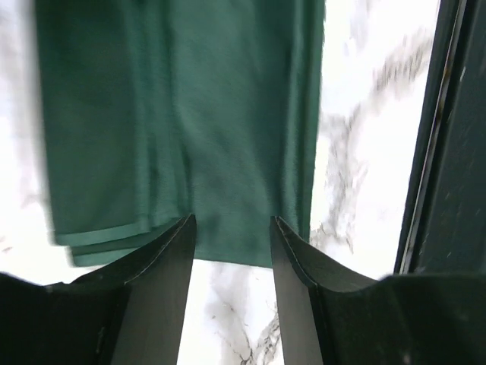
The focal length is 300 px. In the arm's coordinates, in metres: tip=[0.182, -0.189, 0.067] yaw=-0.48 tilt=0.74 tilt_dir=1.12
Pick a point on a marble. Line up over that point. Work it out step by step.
Marble: pixel (378, 39)
Spot straight below the gripper: (237, 204)
Error right in the picture ≈ 0.086 m
Error up in the picture ≈ 0.101 m
Picture right, in the arm's axes = (cos(yaw), sin(yaw)) = (cos(-0.48), sin(-0.48)) = (0.887, -0.462)
Picture up, in the arm's axes = (-sin(yaw), cos(yaw)) = (0.462, 0.887)
Move = error right × picture right + error up × picture up = 0.086 × (0.887, -0.462) + 0.101 × (0.462, 0.887) = (0.123, 0.050) m
Target = tip + move = (0.182, -0.189) + (0.123, 0.050) = (0.305, -0.139) m
Length of the move = √(0.123² + 0.050²) = 0.133 m
Lined up to begin with (within 0.02 m)? 0.133 ≥ 0.02, so no
